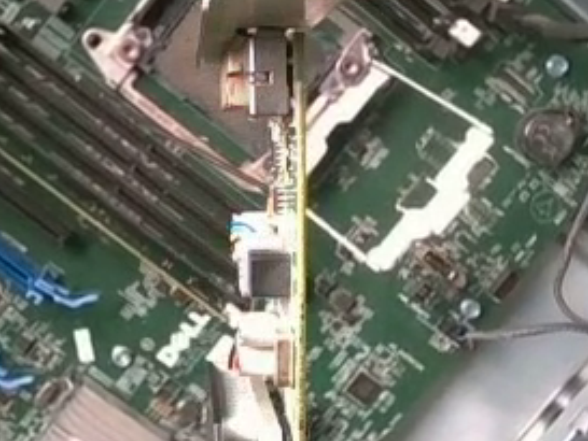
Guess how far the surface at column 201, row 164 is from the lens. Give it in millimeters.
327mm.
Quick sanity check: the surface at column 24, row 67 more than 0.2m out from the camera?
Yes.
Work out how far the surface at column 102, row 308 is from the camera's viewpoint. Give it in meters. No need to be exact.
0.33m.
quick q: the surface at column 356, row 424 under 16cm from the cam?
No.
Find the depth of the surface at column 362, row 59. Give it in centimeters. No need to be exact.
33cm.
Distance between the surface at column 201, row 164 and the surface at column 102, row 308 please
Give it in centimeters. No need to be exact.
7cm.
